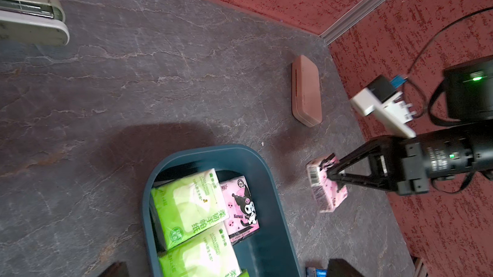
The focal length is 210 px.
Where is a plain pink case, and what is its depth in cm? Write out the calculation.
Position in the image: (305, 90)
Edges: (303, 55), (307, 126)
Size in the image = sqrt((307 - 303)^2 + (126 - 55)^2) = 71 px
Real size: about 16.8 cm
Distance = focal length * real size / size in the image = 210 * 16.8 / 71 = 49.7 cm
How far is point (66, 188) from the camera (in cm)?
20.2
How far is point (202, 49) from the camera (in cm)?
36.0
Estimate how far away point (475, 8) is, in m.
0.496
